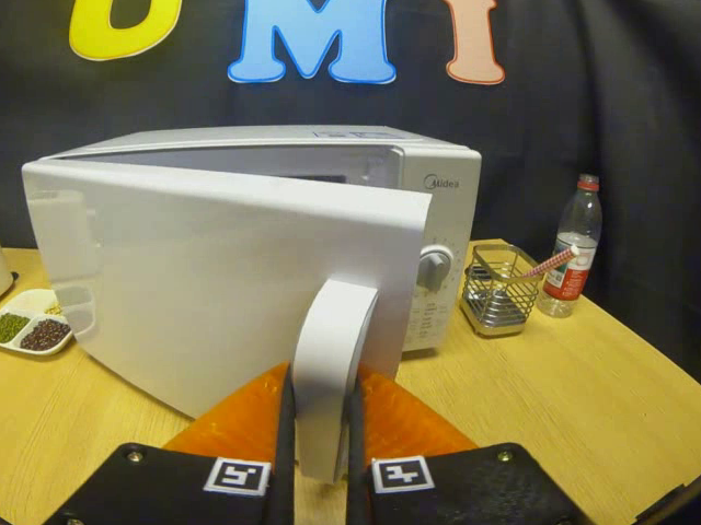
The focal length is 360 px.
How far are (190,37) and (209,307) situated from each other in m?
0.678

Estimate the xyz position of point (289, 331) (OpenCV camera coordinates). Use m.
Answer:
(-0.026, 0.036, 0.155)

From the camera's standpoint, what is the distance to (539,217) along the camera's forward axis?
0.831 metres

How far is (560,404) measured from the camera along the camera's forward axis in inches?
11.38

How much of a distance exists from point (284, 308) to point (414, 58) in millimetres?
730

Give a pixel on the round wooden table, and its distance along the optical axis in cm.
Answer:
[599,398], 28.2 cm

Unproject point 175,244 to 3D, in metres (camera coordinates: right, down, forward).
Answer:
(-0.082, -0.008, 0.155)

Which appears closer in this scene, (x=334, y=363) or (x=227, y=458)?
(x=227, y=458)

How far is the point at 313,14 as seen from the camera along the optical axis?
55.3 centimetres

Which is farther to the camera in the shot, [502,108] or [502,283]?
[502,108]

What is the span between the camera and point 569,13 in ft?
1.878

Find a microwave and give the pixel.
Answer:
(380, 179)

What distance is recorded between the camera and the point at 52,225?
20.0 centimetres

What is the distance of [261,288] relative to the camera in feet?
0.488

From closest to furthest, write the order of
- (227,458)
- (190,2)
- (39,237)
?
1. (227,458)
2. (39,237)
3. (190,2)

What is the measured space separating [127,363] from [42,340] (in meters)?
0.190

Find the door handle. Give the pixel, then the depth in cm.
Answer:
[329,365], 12.0 cm

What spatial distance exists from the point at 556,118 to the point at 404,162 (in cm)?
72.1

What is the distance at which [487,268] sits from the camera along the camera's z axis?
390mm

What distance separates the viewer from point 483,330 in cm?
40.1
